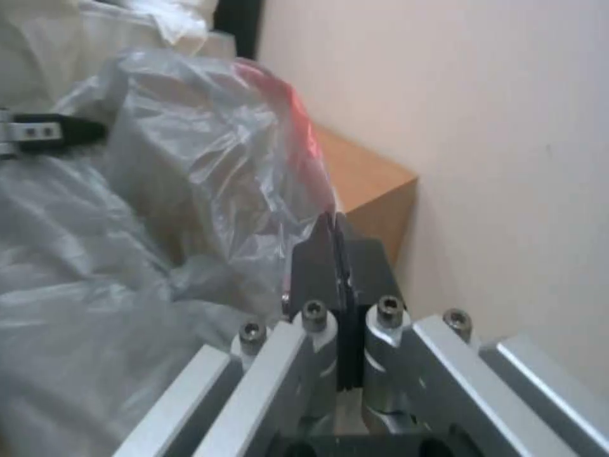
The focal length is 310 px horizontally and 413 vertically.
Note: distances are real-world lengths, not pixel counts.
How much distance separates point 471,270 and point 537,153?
188mm

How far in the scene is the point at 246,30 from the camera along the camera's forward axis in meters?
0.749

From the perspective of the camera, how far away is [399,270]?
66.9 cm

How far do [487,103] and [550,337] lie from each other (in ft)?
1.062

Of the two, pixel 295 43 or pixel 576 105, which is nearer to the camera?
pixel 576 105

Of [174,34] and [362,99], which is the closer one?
[174,34]

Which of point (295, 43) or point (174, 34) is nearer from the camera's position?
point (174, 34)

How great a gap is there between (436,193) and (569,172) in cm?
20.0

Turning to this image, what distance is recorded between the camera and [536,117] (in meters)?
0.484

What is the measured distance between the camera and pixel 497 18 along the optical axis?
1.610ft

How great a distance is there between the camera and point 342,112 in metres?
0.676

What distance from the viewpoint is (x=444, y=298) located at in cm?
62.5

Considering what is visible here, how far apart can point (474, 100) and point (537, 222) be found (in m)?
0.186

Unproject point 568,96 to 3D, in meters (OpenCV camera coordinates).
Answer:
(0.396, -0.148, 0.458)

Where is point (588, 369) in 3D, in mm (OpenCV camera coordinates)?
(472, 177, 508)

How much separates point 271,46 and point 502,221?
0.579 metres

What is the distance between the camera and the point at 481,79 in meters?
0.518

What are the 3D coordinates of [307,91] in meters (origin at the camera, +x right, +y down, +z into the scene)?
(0.005, -0.239, 0.719)

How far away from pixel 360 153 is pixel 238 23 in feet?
1.266

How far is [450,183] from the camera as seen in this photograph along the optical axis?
0.578 metres

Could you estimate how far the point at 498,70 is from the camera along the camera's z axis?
50.2 cm
